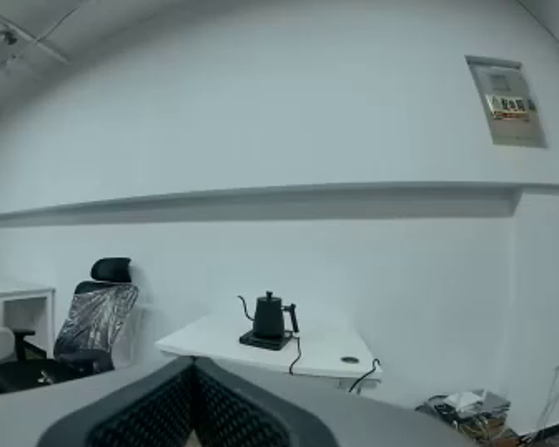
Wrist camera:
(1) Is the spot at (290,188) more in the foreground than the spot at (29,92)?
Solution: yes
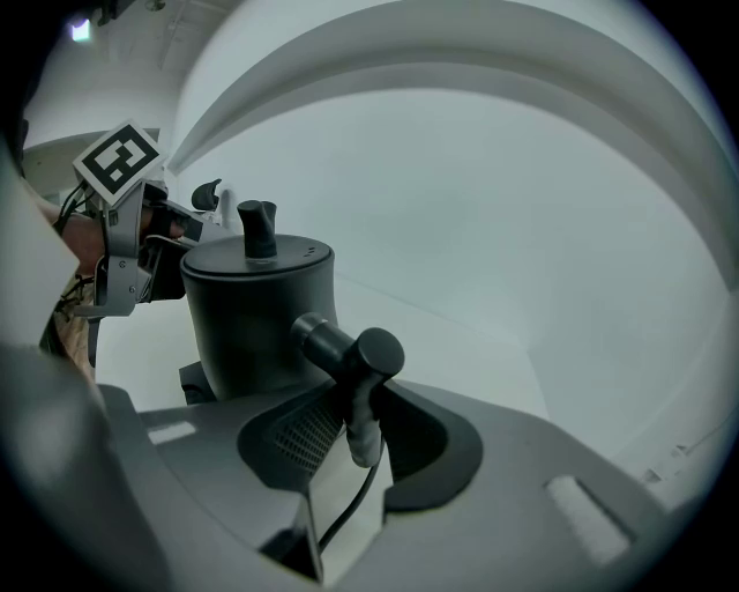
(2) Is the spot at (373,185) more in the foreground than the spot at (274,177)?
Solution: yes
